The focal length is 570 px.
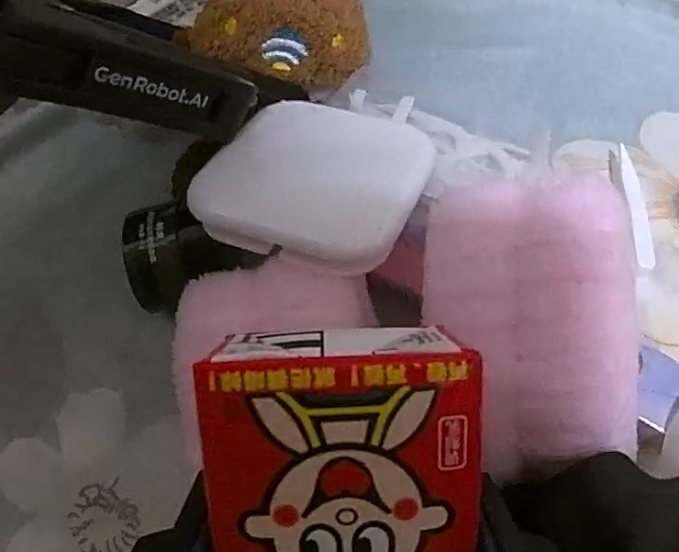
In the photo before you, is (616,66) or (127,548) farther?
(616,66)

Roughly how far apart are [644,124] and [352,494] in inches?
8.41

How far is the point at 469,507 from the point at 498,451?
4.0 cm

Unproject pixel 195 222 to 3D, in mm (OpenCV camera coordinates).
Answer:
(-46, -18, 177)

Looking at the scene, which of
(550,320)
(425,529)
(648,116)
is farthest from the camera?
(648,116)

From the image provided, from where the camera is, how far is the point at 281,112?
0.161 metres

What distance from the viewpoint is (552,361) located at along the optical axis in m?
0.121

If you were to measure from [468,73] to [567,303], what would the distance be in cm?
15.4

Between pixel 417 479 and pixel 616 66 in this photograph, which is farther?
pixel 616 66

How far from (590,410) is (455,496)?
0.153 feet

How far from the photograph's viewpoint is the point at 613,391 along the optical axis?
0.381ft

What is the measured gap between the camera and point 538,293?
125mm

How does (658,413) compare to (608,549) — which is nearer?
(608,549)

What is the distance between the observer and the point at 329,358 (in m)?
0.089

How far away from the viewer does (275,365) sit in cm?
8.8

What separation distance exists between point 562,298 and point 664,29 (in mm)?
232

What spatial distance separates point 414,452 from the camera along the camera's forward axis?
0.289ft

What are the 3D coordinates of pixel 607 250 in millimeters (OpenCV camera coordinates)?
(62, -7, 121)

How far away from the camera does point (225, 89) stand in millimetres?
143

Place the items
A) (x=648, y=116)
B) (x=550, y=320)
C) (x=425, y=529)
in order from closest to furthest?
1. (x=425, y=529)
2. (x=550, y=320)
3. (x=648, y=116)

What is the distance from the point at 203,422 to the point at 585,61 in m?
0.240

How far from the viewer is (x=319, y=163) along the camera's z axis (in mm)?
152

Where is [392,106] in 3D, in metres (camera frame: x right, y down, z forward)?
(0.022, -0.073, 0.233)
